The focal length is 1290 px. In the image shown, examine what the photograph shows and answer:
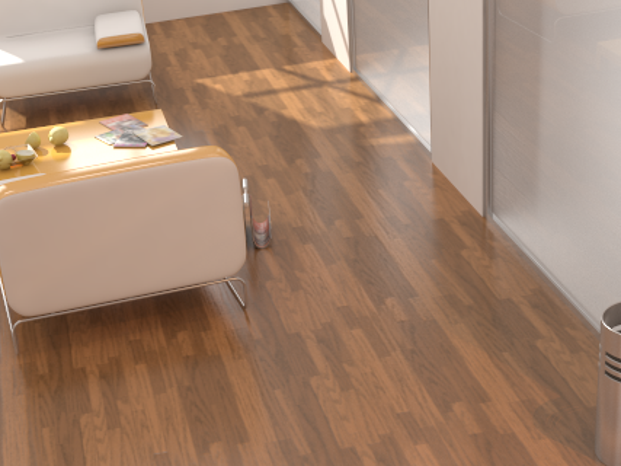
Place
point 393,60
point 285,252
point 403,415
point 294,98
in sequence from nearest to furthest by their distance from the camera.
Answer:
point 403,415 → point 285,252 → point 393,60 → point 294,98

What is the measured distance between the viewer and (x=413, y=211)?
225 inches

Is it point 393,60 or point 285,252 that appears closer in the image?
point 285,252

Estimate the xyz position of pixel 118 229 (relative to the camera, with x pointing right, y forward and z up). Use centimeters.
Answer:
(-69, 463, 2)

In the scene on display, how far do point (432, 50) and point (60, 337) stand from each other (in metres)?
2.23

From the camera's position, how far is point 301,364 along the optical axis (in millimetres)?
4550

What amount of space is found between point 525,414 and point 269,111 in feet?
10.9

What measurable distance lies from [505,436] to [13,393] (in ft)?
5.60

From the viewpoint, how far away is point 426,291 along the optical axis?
5.01 meters

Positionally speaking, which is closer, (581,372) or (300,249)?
(581,372)

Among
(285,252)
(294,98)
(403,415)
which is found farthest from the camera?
(294,98)

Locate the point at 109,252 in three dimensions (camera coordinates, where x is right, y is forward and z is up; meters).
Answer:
(-0.73, 4.65, -0.07)

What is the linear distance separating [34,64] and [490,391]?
383cm

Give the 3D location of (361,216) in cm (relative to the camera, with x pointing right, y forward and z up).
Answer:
(22, 572, 7)

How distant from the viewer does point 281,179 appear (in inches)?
243

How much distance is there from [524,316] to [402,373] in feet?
1.92

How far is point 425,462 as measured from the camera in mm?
3959

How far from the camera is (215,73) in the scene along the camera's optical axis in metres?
7.85

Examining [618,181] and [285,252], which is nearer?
[618,181]

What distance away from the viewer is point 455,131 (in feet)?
19.1

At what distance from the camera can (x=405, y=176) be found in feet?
20.0

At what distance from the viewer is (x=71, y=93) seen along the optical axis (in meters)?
7.72

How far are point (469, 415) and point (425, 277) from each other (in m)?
1.02
